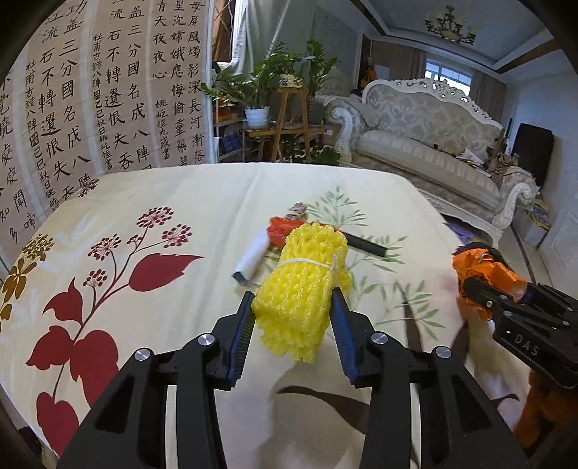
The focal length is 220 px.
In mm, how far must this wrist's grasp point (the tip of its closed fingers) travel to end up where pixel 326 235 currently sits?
44

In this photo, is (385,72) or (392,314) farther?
(385,72)

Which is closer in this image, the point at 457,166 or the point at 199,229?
the point at 199,229

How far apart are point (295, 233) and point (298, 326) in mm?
60

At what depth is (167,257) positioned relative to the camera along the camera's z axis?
215 mm

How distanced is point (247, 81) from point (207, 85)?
1.215 feet

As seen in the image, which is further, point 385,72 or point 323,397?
point 385,72

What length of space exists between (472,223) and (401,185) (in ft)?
4.992

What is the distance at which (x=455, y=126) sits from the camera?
58.18 inches

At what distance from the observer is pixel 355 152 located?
1.647m

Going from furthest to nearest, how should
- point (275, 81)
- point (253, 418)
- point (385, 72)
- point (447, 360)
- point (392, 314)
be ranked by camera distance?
point (385, 72), point (275, 81), point (392, 314), point (253, 418), point (447, 360)

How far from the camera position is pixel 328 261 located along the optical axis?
122mm

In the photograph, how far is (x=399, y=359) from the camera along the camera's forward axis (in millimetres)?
63

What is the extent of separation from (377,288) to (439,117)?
2273mm

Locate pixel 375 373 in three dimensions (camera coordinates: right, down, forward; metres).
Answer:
(0.028, 0.045, 0.062)

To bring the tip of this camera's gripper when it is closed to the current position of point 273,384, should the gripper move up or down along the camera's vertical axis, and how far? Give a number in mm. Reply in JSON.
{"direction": "down", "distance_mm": 64}

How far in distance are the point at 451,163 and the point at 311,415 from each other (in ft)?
5.885

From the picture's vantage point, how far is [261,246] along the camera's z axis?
223 millimetres

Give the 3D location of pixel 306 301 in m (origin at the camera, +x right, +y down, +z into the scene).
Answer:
(0.007, 0.028, 0.103)

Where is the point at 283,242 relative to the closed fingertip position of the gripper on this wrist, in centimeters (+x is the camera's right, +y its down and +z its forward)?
(-0.8, -3.5, 8.5)

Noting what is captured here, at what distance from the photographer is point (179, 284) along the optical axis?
0.190 m

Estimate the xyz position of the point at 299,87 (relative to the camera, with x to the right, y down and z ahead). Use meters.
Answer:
(0.046, -0.978, 1.147)

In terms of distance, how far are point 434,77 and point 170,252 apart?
20.153ft

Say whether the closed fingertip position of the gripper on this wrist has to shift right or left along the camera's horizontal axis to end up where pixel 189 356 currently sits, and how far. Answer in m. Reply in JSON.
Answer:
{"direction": "left", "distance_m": 0.036}

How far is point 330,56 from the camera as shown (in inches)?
110.46

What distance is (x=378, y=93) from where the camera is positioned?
70.23 inches

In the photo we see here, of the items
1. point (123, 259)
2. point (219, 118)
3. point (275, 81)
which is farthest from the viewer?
point (219, 118)
